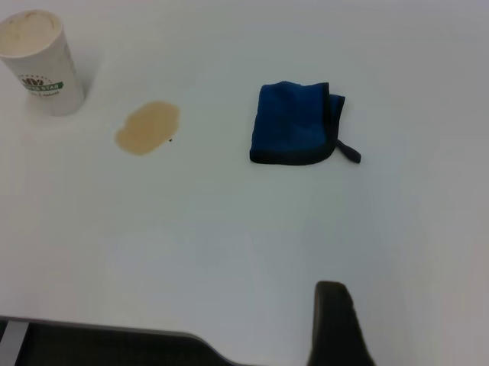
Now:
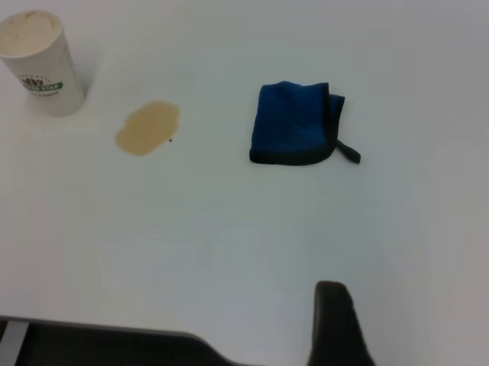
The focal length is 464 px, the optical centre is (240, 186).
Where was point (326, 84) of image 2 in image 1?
[326, 84]
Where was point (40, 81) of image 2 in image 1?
[41, 81]
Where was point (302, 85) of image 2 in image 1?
[303, 85]
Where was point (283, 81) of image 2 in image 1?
[284, 81]
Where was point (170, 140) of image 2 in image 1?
[170, 140]
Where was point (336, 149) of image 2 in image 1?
[336, 149]
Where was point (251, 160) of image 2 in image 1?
[252, 160]
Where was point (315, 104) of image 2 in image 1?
[315, 103]
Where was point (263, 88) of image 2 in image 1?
[264, 87]
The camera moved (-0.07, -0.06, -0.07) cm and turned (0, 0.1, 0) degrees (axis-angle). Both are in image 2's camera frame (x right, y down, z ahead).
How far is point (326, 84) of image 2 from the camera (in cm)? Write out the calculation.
In image 1: (326, 84)
Lens distortion: small
Without the rotation = (326, 84) rotated by (0, -0.1, 0) degrees = (325, 84)
Parallax in x = 325 - 326 = -1 px, too small to triangulate
Depth by eye: about 61.7 cm
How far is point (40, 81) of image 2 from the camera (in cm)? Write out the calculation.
In image 1: (41, 81)
Lens distortion: small
Without the rotation = (41, 81) rotated by (0, -0.1, 0) degrees = (40, 81)
Parallax in x = 40 - 40 = 0 px, too small to triangulate
Depth by eye: about 58.3 cm
